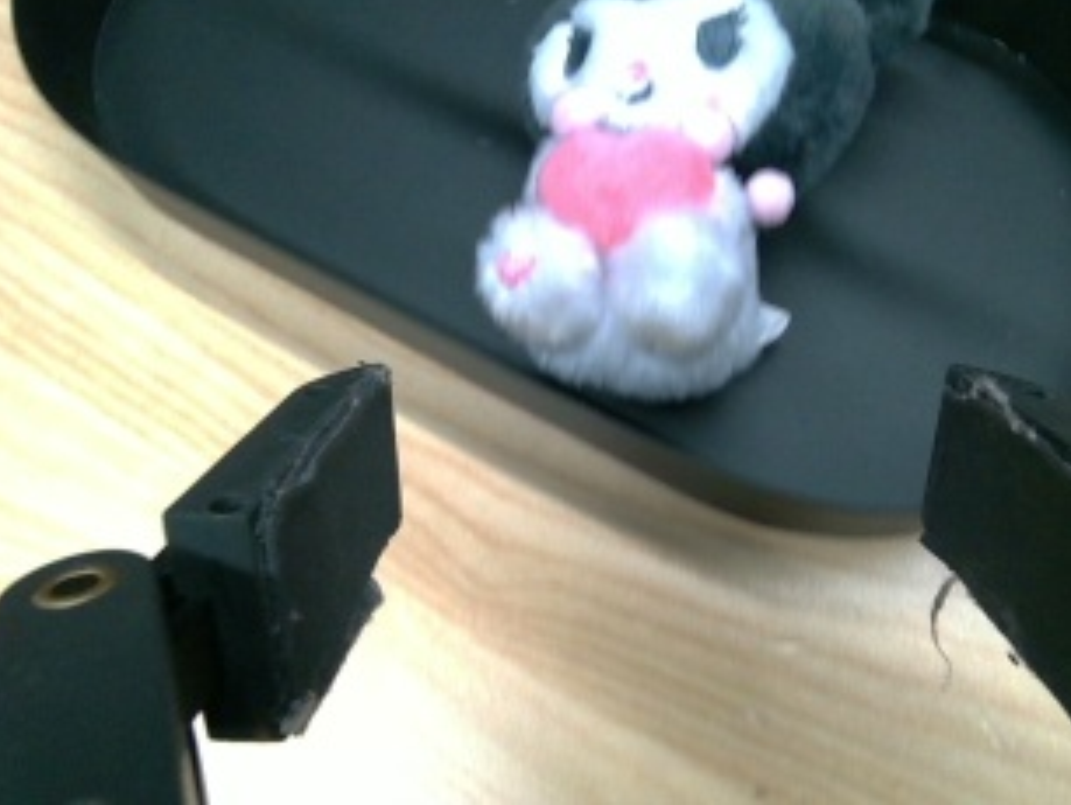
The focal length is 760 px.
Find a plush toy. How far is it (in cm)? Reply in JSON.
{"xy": [656, 190], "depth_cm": 13.7}
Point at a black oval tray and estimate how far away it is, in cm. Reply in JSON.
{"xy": [1016, 190], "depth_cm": 18.8}
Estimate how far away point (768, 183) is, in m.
0.15
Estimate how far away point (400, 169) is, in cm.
19.8
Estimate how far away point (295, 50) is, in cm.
21.3
